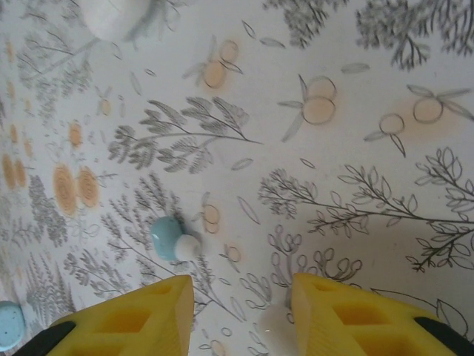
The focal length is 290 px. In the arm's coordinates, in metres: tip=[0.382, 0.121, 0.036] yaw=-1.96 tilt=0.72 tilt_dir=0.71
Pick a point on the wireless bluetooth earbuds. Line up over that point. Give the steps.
Wireless bluetooth earbuds: pixel (171, 239)
Spot straight below the gripper: (280, 262)
Gap right in the image ≈ -0.052 m
Gap up in the image ≈ 0.003 m
Image right, in the arm's axes = (cos(yaw), sin(yaw)) = (cos(-1.96), sin(-1.96)) = (-0.379, -0.925)
Image up, in the arm's axes = (-sin(yaw), cos(yaw)) = (0.925, -0.379)
Move = gap right × image right + gap up × image up = -0.052 × (-0.379, -0.925) + 0.003 × (0.925, -0.379) = (0.022, 0.047) m
Target = tip + move = (0.382, 0.121) + (0.022, 0.047) = (0.404, 0.168) m
Length of the move = √(0.022² + 0.047²) = 0.052 m
Already lined up (within 0.02 m)? 0.052 ≥ 0.02, so no
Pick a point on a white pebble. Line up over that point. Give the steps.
White pebble: pixel (111, 15)
Spot straight below the gripper: (280, 262)
Gap right in the image ≈ -0.075 m
Gap up in the image ≈ 0.104 m
Image right, in the arm's axes = (cos(yaw), sin(yaw)) = (cos(-1.96), sin(-1.96)) = (-0.379, -0.925)
Image up, in the arm's axes = (-sin(yaw), cos(yaw)) = (0.925, -0.379)
Move = gap right × image right + gap up × image up = -0.075 × (-0.379, -0.925) + 0.104 × (0.925, -0.379) = (0.125, 0.030) m
Target = tip + move = (0.382, 0.121) + (0.125, 0.030) = (0.507, 0.151) m
Length of the move = √(0.125² + 0.030²) = 0.129 m
Already lined up (within 0.02 m)? 0.129 ≥ 0.02, so no
